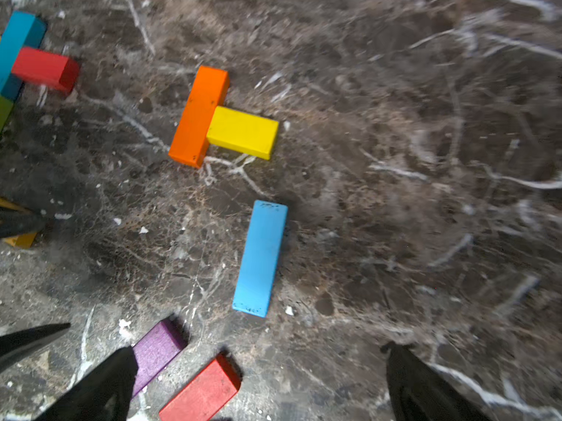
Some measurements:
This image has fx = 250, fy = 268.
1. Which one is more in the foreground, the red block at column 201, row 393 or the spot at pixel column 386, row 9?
The red block at column 201, row 393, by the look of it.
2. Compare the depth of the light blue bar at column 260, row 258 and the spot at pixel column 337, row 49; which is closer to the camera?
the light blue bar at column 260, row 258
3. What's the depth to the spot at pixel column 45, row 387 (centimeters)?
Roughly 20 cm from the viewpoint.
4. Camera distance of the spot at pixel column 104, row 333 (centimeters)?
Somewhere near 21 cm.
